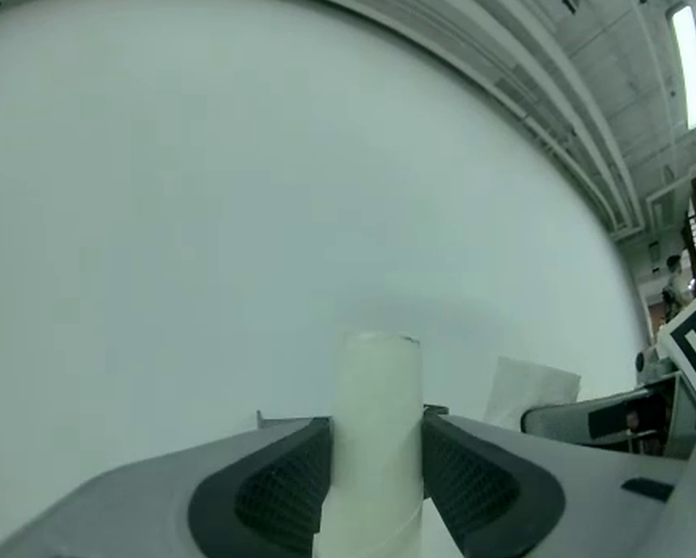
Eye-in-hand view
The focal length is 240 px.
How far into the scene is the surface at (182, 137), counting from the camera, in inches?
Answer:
11.8 in
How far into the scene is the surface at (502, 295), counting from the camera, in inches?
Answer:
17.4 in
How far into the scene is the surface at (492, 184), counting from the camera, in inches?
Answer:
25.5 in
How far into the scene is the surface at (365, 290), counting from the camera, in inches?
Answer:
12.7 in
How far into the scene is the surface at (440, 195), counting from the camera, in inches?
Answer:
19.3 in
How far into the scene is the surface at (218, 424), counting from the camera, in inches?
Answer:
7.9 in
